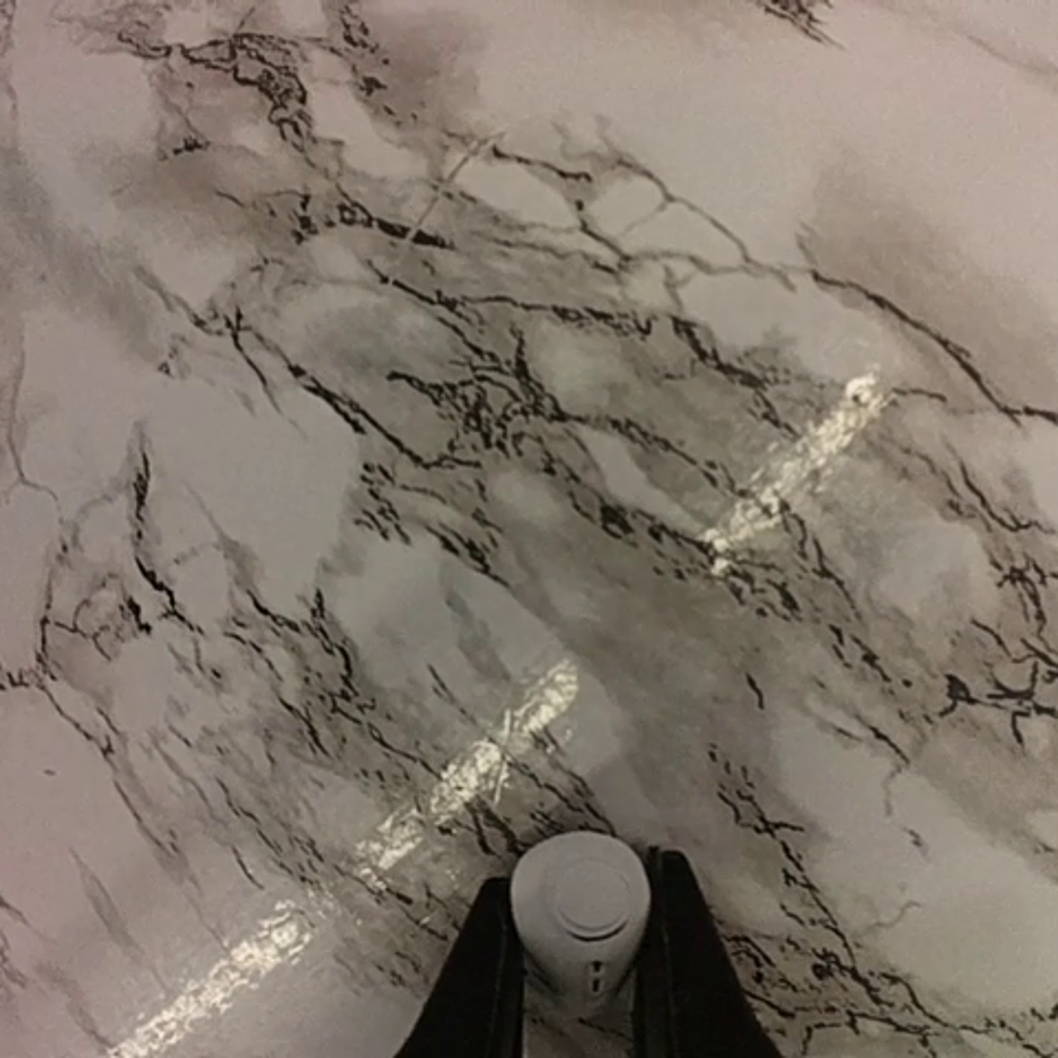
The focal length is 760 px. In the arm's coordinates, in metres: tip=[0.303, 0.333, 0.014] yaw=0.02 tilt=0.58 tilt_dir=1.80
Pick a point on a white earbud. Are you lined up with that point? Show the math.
White earbud: at (578, 891)
Where the gripper would land: (552, 908)
Offset right in the picture ≈ 0.005 m
Offset up in the picture ≈ 0.009 m
Picture right, in the arm's axes = (cos(yaw), sin(yaw)) = (cos(0.02), sin(0.02)) = (1.000, 0.020)
Picture up, in the arm's axes = (-sin(yaw), cos(yaw)) = (-0.020, 1.000)
Move = offset right * picture right + offset up * picture up = 0.005 * (1.000, 0.020) + 0.009 * (-0.020, 1.000) = (0.005, 0.009) m
Target = tip + move = (0.303, 0.333) + (0.005, 0.009) = (0.308, 0.342) m
Length of the move = sqrt(0.005^2 + 0.009^2) = 0.010 m
Lined up (within 0.02 m)? 0.010 < 0.02, so yes
